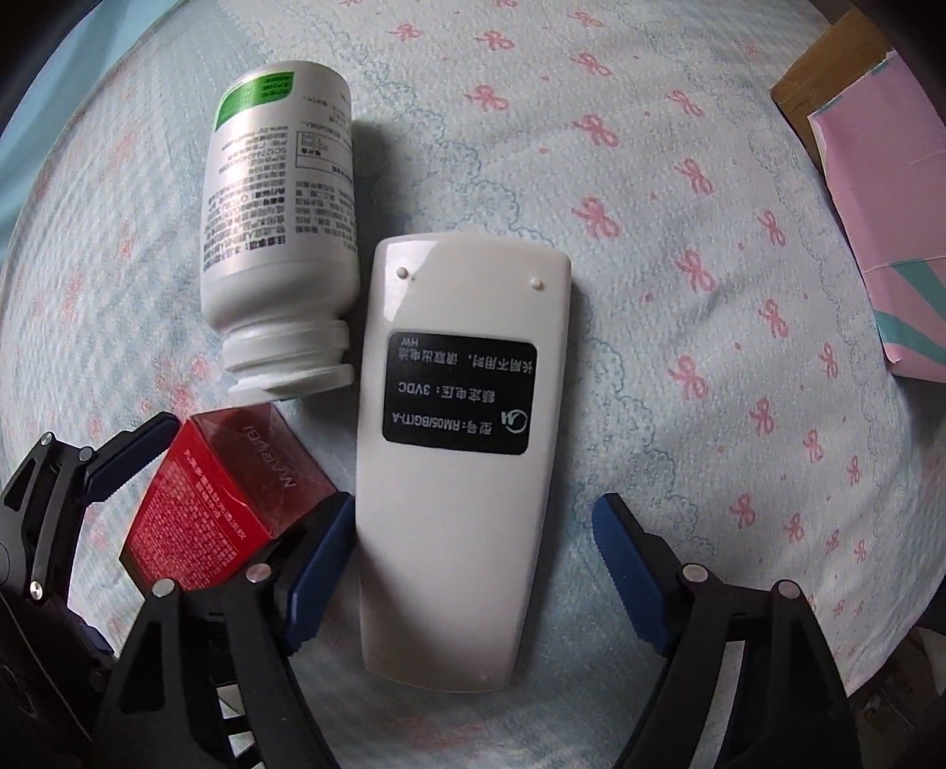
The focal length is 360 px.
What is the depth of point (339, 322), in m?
0.09
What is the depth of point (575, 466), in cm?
11.1
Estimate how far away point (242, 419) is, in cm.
9.4
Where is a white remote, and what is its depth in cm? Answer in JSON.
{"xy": [467, 444], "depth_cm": 9.5}
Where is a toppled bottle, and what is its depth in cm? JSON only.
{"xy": [278, 237], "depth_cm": 7.0}
